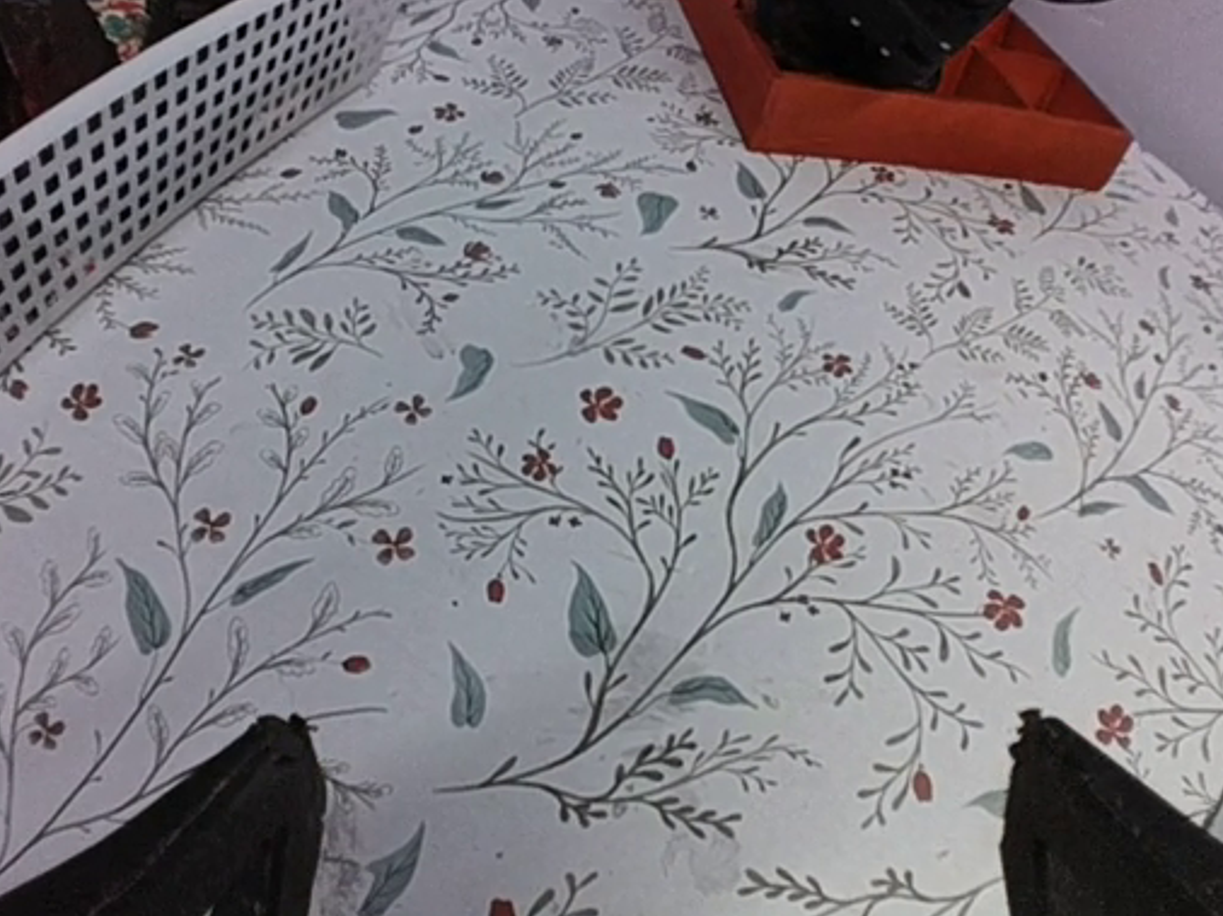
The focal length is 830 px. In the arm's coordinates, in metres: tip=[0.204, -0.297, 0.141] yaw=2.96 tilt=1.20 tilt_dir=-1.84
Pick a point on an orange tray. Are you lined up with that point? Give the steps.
Orange tray: pixel (1011, 114)
Spot straight below the gripper: (547, 881)
Gap right in the image ≈ 0.228 m
Gap up in the image ≈ 0.378 m
Image right, in the arm's axes = (cos(yaw), sin(yaw)) = (cos(2.96), sin(2.96)) = (-0.984, 0.181)
Image up, in the arm's axes = (-sin(yaw), cos(yaw)) = (-0.181, -0.984)
Move = gap right · image right + gap up · image up = 0.228 · (-0.984, 0.181) + 0.378 · (-0.181, -0.984) = (-0.293, -0.331) m
Target = tip + move = (0.204, -0.297) + (-0.293, -0.331) = (-0.089, -0.628) m
Distance to move = √((-0.293)² + (-0.331)²) = 0.442 m
Lined up (within 0.02 m)? 0.442 ≥ 0.02, so no
